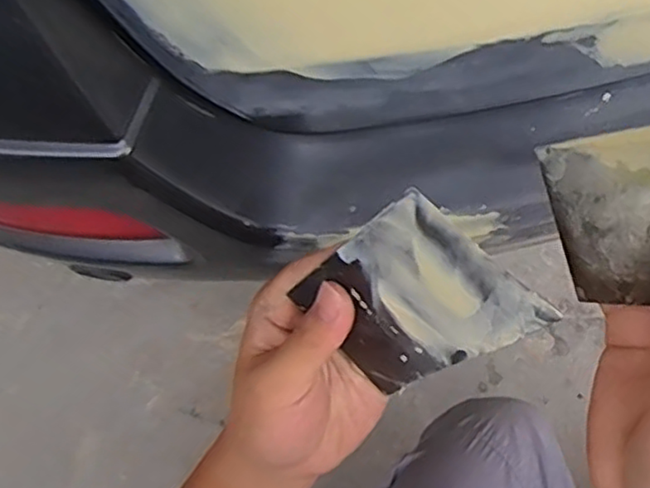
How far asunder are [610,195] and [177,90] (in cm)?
20.8

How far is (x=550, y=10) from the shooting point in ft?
0.99

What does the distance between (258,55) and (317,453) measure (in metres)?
0.19

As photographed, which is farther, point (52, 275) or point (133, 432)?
point (52, 275)

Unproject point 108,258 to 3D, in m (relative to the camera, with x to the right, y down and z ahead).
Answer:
(-0.128, 0.010, 0.441)

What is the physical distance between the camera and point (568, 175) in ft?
0.88

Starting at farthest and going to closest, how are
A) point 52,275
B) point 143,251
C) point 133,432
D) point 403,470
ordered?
point 52,275
point 133,432
point 403,470
point 143,251

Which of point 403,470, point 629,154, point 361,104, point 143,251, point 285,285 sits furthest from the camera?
point 403,470

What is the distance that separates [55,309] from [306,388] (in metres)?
0.84

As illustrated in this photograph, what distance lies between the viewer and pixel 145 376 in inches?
38.07

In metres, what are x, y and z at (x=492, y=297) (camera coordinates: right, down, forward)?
(0.064, 0.020, 0.241)

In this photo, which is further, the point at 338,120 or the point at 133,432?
the point at 133,432

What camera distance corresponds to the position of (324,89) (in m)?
0.34

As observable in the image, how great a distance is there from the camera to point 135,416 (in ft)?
3.09

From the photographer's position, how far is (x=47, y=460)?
0.95 metres

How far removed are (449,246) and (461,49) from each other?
0.13 m

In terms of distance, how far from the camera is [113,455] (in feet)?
3.09

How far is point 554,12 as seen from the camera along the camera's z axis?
0.30m

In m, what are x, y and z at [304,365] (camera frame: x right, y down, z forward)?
(-0.007, 0.053, 0.291)

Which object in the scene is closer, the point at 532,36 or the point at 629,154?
the point at 629,154

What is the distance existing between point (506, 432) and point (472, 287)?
1.480 ft

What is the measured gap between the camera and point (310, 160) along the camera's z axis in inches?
15.81

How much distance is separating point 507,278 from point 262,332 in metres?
0.14
